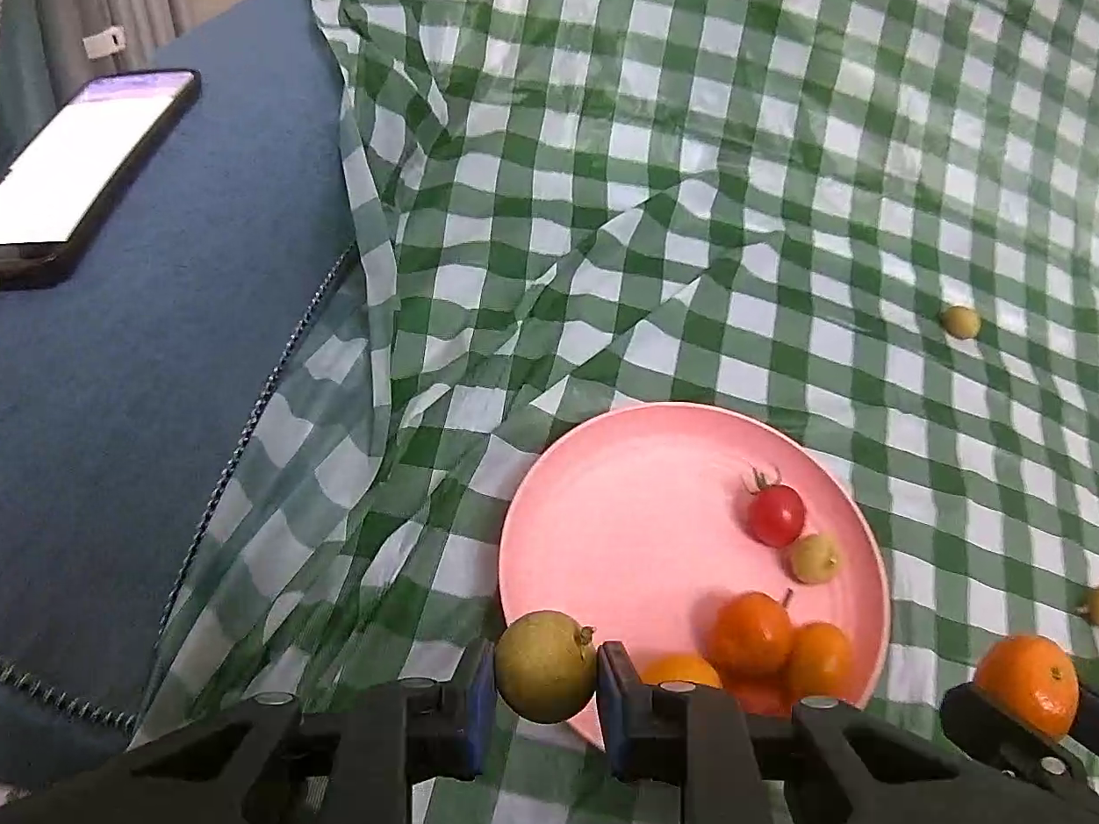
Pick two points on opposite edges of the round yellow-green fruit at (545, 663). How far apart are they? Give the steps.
True size ≈ 2.4 cm
Edges: (542, 611), (549, 724)
Apparent size = √((549 - 542)² + (724 - 611)²) = 113 px
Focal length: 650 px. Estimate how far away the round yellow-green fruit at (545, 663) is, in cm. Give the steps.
Depth = focal length · true size / apparent size = 650 · 2.4 / 113 = 13.8 cm
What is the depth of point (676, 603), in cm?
31.3
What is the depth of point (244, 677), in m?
0.254
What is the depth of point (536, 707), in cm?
12.8
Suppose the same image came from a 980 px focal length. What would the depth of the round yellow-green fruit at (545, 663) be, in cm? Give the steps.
Depth = focal length · true size / apparent size = 980 · 2.4 / 113 = 20.8 cm
